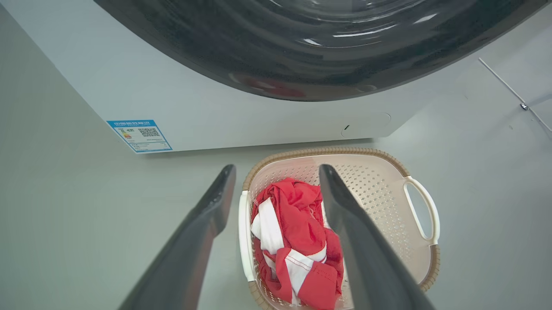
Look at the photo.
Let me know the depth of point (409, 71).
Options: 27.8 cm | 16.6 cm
27.8 cm
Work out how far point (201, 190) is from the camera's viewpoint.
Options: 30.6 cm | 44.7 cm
44.7 cm
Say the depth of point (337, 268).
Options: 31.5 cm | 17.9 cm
31.5 cm
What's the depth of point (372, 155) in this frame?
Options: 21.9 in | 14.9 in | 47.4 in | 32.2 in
14.9 in
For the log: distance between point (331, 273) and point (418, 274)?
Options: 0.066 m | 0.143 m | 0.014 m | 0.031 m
0.143 m
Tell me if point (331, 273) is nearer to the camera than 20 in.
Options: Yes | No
Yes
